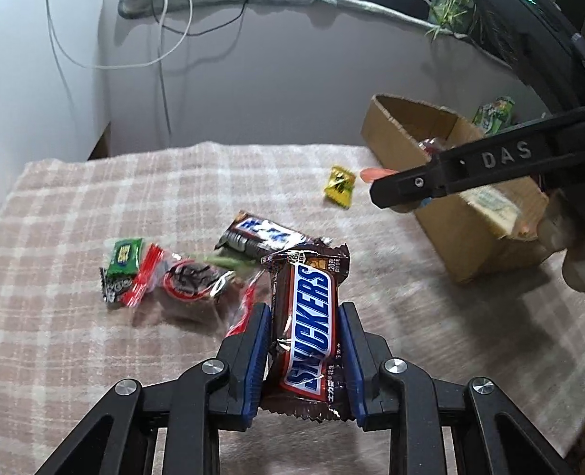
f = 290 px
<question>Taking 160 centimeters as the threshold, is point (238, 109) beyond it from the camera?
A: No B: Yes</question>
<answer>A: No</answer>
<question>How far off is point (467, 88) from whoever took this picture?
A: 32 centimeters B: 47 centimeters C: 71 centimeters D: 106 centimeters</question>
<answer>C: 71 centimeters</answer>
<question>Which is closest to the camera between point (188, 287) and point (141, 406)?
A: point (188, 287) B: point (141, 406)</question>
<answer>B: point (141, 406)</answer>
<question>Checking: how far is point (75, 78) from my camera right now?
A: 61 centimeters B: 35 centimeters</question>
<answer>B: 35 centimeters</answer>
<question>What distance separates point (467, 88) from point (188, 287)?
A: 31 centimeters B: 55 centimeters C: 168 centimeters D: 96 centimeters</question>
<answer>D: 96 centimeters</answer>
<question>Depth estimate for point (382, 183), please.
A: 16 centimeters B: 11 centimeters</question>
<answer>A: 16 centimeters</answer>
